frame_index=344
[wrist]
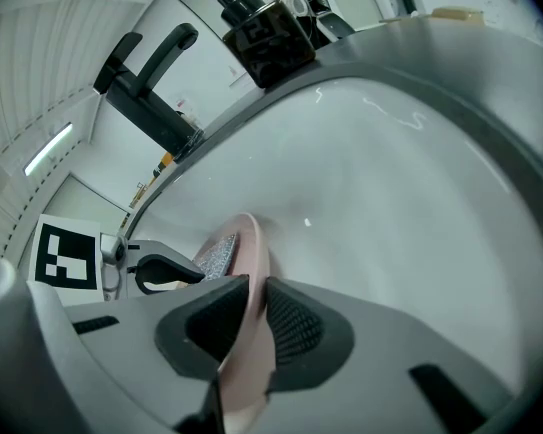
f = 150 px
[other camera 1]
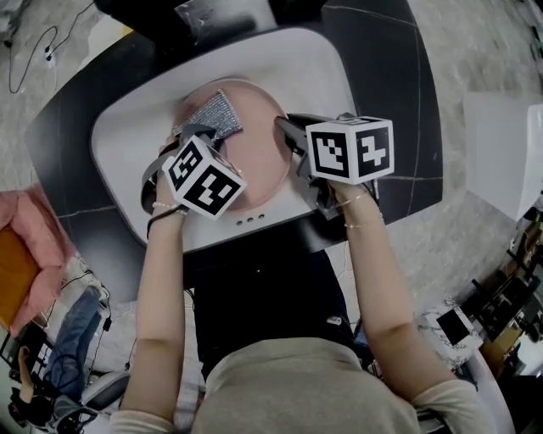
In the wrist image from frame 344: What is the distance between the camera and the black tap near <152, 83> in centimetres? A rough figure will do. 12 centimetres.
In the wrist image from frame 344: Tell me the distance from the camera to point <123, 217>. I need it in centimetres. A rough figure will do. 304 centimetres.
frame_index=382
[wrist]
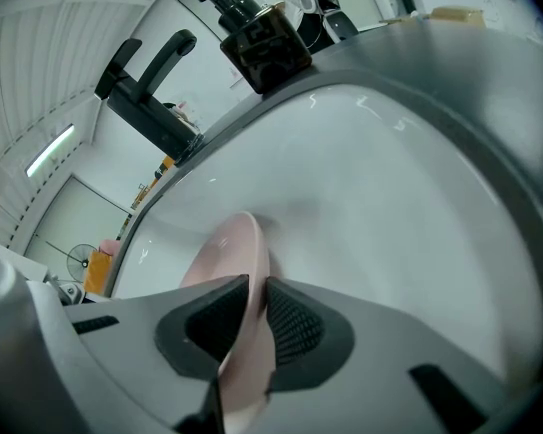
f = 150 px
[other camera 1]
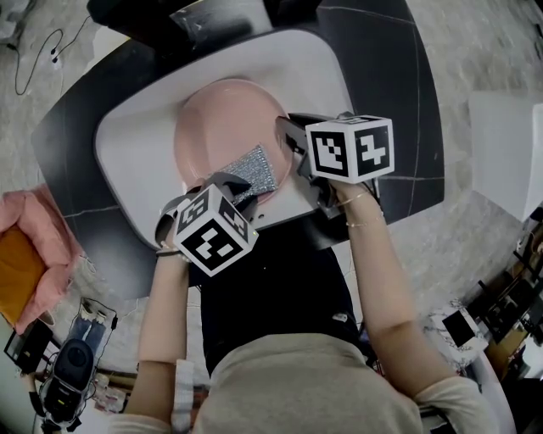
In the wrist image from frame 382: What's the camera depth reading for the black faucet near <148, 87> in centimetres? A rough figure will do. 11 centimetres.
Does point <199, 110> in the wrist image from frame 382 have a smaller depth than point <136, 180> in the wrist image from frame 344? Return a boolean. True
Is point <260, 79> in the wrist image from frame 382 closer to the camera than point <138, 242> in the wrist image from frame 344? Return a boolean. True
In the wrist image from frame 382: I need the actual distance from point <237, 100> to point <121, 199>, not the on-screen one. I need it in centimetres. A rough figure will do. 386 centimetres.
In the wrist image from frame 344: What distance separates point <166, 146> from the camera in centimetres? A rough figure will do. 17 centimetres.
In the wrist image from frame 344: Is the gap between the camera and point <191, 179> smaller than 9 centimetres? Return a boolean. False
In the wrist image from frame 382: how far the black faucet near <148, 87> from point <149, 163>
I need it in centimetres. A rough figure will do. 425 centimetres.
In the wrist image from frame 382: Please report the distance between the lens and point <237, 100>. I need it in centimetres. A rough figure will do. 208 centimetres.
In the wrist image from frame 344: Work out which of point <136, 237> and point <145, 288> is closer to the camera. Point <145, 288>.
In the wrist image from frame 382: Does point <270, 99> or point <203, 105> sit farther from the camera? Point <203, 105>.
